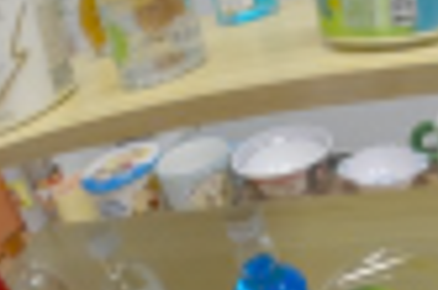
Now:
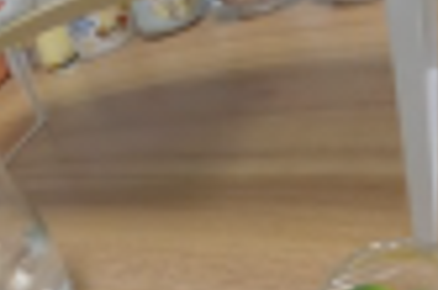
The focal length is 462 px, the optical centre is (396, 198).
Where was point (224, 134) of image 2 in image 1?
out of view
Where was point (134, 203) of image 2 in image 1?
out of view
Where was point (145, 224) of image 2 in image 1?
out of view
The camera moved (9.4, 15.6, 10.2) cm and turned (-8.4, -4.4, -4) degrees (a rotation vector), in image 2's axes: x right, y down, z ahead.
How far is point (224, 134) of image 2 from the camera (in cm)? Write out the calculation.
Same point in image 1: out of view, so can't triangulate
Estimated depth ≈ 34.7 cm
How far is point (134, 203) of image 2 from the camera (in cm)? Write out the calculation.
Same point in image 1: out of view, so can't triangulate
Estimated depth ≈ 29.4 cm
